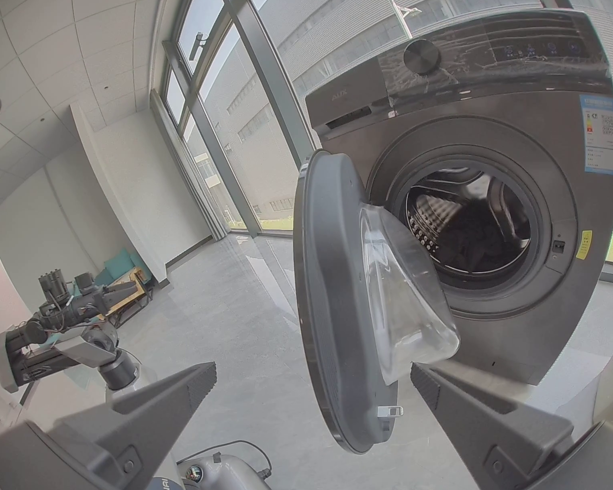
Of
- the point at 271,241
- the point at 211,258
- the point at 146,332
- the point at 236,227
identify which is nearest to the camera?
the point at 146,332

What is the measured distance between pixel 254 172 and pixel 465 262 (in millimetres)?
2070

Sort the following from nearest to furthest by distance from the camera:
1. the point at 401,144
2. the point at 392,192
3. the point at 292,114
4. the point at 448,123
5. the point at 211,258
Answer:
the point at 448,123 < the point at 401,144 < the point at 392,192 < the point at 292,114 < the point at 211,258

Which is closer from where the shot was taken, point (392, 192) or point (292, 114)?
point (392, 192)

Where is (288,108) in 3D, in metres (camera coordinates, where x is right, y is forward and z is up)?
(-0.115, 1.208, 0.876)

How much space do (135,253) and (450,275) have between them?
365.2cm

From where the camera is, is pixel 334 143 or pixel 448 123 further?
pixel 334 143

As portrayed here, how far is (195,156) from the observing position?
9.910 feet

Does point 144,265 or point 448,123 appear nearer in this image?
point 448,123

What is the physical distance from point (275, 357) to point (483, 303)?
80.5 cm

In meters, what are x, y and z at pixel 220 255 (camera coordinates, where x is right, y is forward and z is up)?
(-1.180, 2.741, -0.128)

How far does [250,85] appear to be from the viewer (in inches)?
55.09

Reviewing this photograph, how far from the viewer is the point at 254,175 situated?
2.119m

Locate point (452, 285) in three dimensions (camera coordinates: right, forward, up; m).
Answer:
(0.351, 0.434, -0.094)

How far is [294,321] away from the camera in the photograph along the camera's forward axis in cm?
102.5

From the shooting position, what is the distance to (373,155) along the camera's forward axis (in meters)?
0.408

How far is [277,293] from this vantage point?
4.337 feet

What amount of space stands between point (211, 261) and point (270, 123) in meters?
1.909

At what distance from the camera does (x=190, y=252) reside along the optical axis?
143.26 inches

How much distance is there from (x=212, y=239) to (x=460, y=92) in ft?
13.456

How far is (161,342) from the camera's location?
130.8 cm

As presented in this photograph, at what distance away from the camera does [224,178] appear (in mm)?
2388

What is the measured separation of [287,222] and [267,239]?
0.391 m
